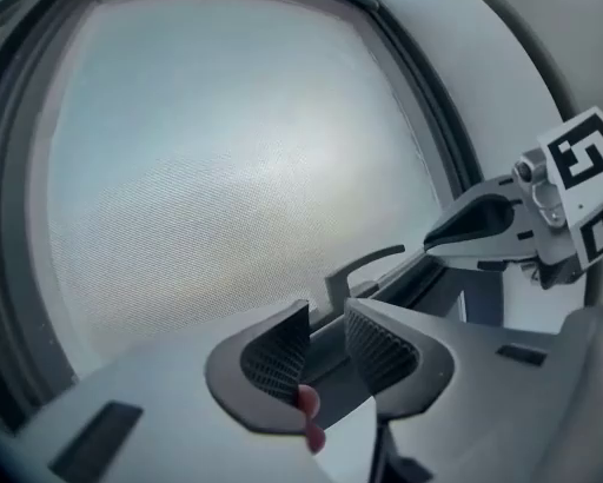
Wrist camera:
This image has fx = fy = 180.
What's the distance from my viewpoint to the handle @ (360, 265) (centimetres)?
22.6 centimetres
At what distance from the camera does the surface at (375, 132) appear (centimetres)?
31.5 centimetres
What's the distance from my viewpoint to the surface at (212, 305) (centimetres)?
19.9 centimetres
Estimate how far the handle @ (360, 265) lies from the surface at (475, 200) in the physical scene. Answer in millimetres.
156 millimetres
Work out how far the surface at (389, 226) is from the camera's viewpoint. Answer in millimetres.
315 millimetres
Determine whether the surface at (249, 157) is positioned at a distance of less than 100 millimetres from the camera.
no
